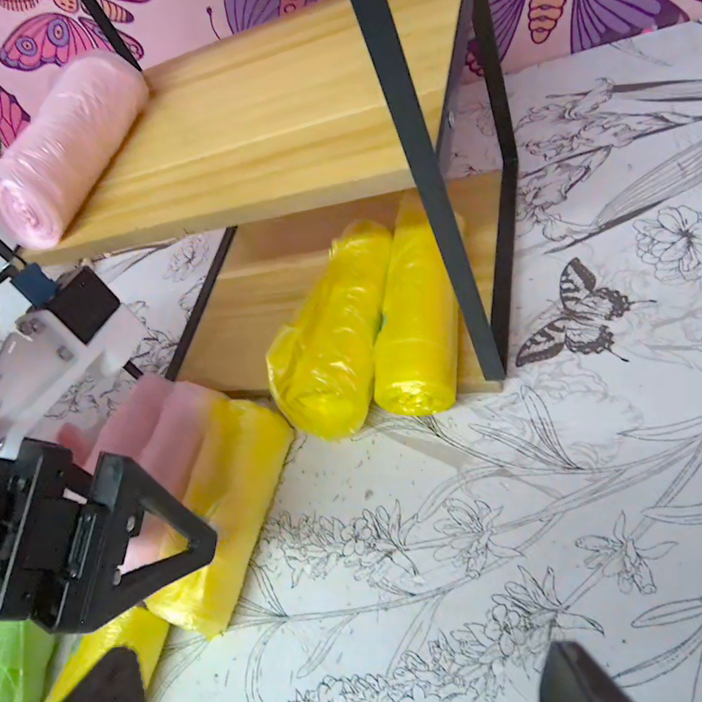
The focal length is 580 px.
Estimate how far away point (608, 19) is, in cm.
55.0
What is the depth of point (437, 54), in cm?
29.8
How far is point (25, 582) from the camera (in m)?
0.233
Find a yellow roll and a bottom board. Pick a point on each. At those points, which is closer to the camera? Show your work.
Yellow roll: pixel (322, 345), depth ≈ 37.8 cm
Bottom board: pixel (276, 259), depth ≈ 54.4 cm
Comparison: 37.8 < 54.4
Closer: yellow roll
